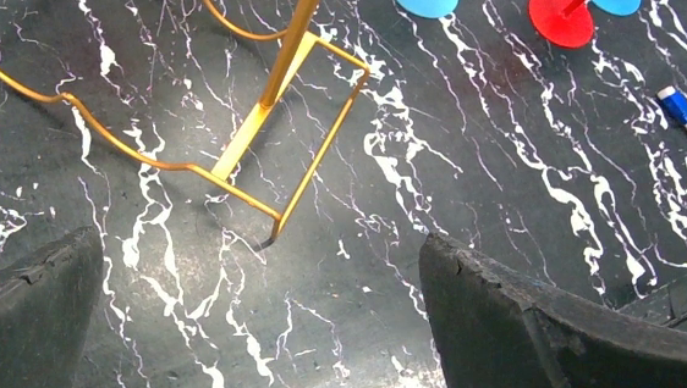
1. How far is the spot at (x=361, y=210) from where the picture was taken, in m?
0.436 meters.
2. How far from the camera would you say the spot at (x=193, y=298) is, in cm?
37.0 centimeters.
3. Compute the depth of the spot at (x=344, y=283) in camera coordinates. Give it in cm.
41.1 centimeters.
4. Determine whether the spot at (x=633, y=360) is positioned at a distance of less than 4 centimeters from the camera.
No.
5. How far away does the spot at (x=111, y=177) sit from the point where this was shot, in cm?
37.7 centimeters.
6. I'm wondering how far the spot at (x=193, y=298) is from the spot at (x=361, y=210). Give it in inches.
5.9 inches.
